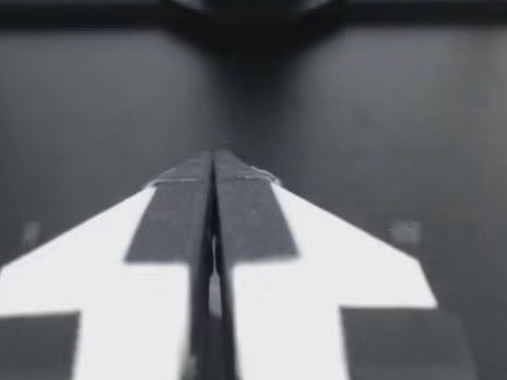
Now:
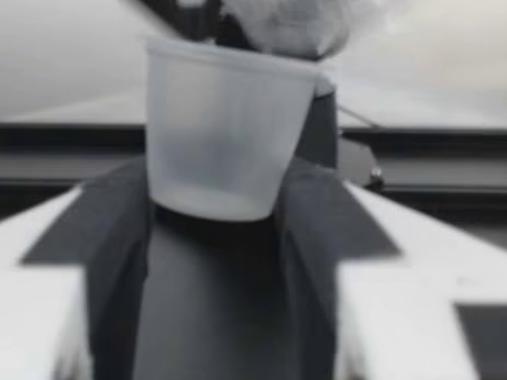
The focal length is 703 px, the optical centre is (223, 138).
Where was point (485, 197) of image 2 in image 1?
[432, 4]
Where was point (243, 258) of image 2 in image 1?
[237, 62]
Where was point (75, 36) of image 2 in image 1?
out of view
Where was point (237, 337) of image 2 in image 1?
[232, 124]
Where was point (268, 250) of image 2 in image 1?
[256, 55]
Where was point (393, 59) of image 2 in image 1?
out of view
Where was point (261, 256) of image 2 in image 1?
[250, 60]
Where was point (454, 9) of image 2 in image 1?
out of view
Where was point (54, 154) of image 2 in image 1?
out of view
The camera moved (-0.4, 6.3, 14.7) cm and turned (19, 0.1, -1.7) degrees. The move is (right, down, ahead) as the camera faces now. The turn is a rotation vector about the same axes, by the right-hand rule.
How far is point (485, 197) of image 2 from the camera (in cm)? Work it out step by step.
Same point in image 1: (432, 4)
Lens distortion: small
Without the rotation = (432, 4) rotated by (-19, -0.1, 1.7) degrees = (430, 246)
Disparity in x = 430 - 485 = -55 px
Pixels from centre = 430 - 223 = 207 px
Depth = (focal length · move right - pixels from centre · move ahead) / disparity = (703 · (-0.4) - 207 · 14.7) / (-55) = (-281.2 - 3042.9) / (-55) = -3324.1 / (-55) = 60.4 cm
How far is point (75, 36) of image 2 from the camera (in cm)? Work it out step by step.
Same point in image 1: out of view, so can't triangulate
Depth by eye ≈ 90.5 cm
